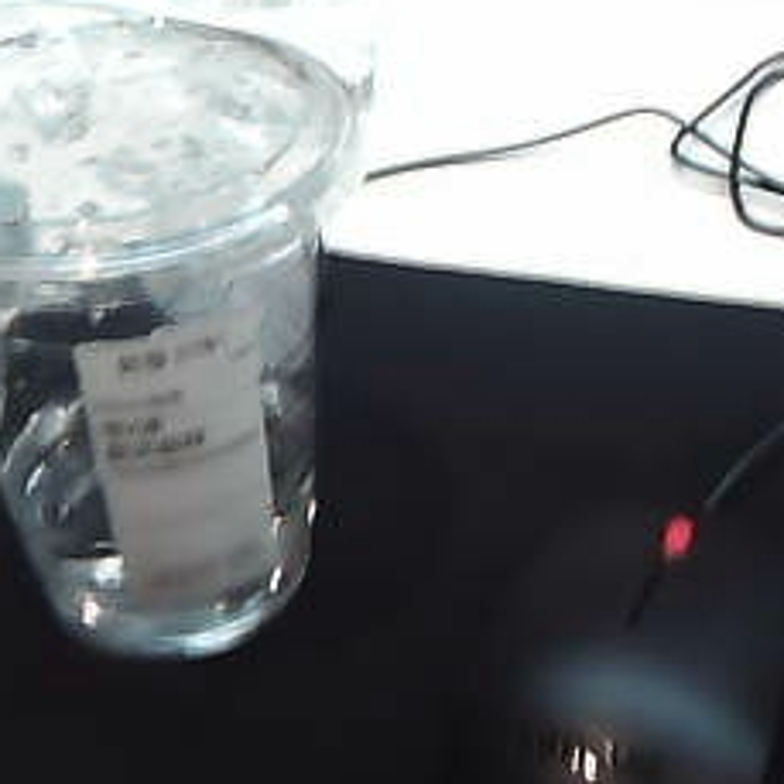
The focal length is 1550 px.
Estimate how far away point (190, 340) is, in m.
0.275
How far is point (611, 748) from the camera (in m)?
0.273
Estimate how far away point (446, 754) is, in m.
0.303
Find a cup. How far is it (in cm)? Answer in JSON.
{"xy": [94, 186], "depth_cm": 26.9}
